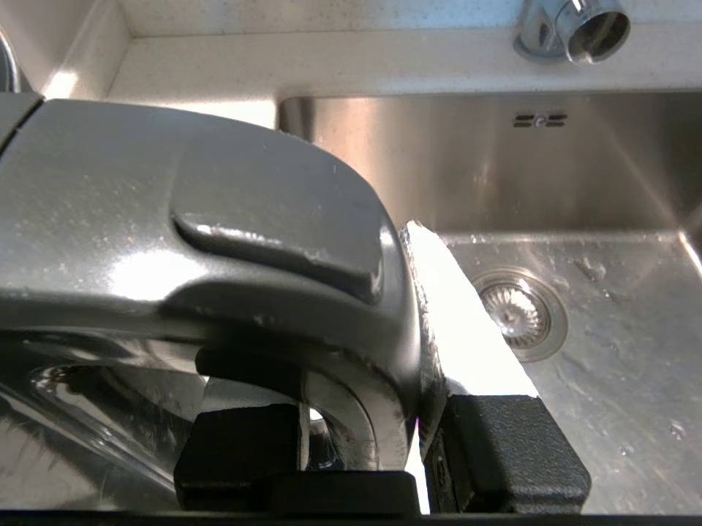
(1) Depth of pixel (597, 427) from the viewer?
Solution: Its depth is about 49.2 cm.
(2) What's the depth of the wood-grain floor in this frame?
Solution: I don't see the wood-grain floor anywhere in the frame.
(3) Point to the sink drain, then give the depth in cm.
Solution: (519, 313), 55.5 cm
